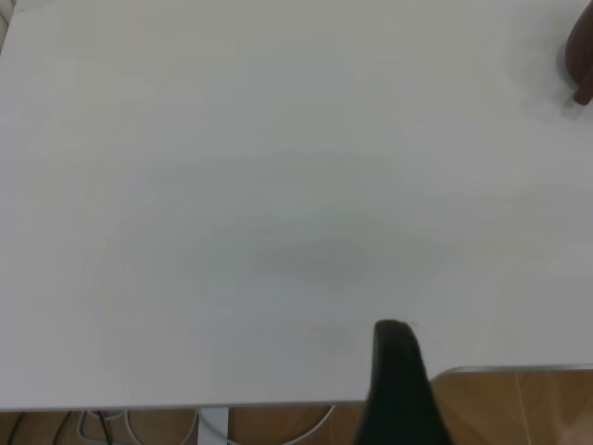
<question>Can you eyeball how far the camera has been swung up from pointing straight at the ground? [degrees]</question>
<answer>25</answer>
